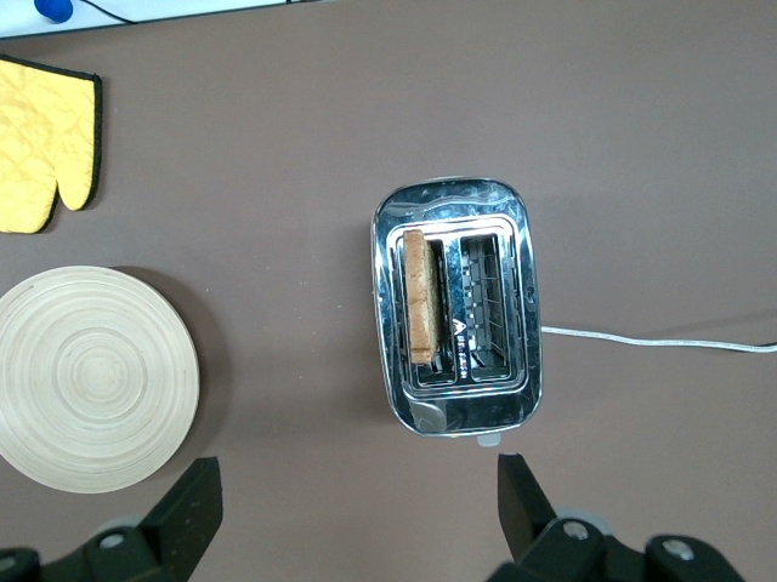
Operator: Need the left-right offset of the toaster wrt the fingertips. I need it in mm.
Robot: Looks like 73mm right.
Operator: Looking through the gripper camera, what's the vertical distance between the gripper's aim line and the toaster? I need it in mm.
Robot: It's 40mm up.
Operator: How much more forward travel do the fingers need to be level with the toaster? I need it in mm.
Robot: The toaster: 285mm.
